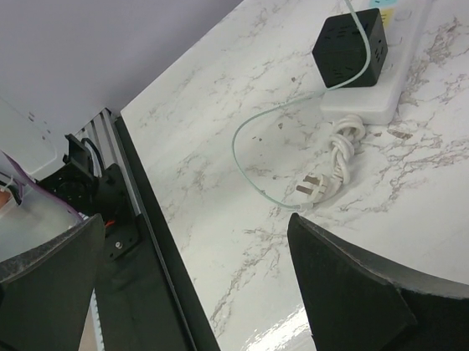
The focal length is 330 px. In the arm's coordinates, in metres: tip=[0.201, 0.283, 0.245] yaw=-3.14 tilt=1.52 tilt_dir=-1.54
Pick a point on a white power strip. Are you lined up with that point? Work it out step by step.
White power strip: at (403, 2)
Spot straight below the gripper: (324, 324)
Offset right in the image: about 0.192 m
Offset up in the image: about 0.351 m
Image right, in the arm's axes = (cos(yaw), sin(yaw)) = (cos(-3.14), sin(-3.14)) = (-1.000, -0.002)
Image up, in the arm's axes = (-sin(yaw), cos(yaw)) = (0.002, -1.000)
Move = offset right * image right + offset up * image up = 0.192 * (-1.000, -0.002) + 0.351 * (0.002, -1.000) = (-0.191, -0.351) m
Goal = tip + move = (0.201, 0.283) + (-0.191, -0.351) = (0.010, -0.068) m
Length of the move = sqrt((-0.191)^2 + (-0.351)^2) = 0.400 m
Lined up (within 0.02 m)? 0.400 >= 0.02, so no
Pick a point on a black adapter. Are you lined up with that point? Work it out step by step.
Black adapter: at (339, 53)
Spot straight below the gripper: (324, 324)
Offset right in the image: about 0.097 m
Offset up in the image: about 0.245 m
Image right, in the arm's axes = (cos(yaw), sin(yaw)) = (cos(-3.14), sin(-3.14)) = (-1.000, -0.002)
Image up, in the arm's axes = (-sin(yaw), cos(yaw)) = (0.002, -1.000)
Move = offset right * image right + offset up * image up = 0.097 * (-1.000, -0.002) + 0.245 * (0.002, -1.000) = (-0.097, -0.245) m
Goal = tip + move = (0.201, 0.283) + (-0.097, -0.245) = (0.104, 0.038) m
Length of the move = sqrt((-0.097)^2 + (-0.245)^2) = 0.264 m
Lined up (within 0.02 m)? 0.264 >= 0.02, so no
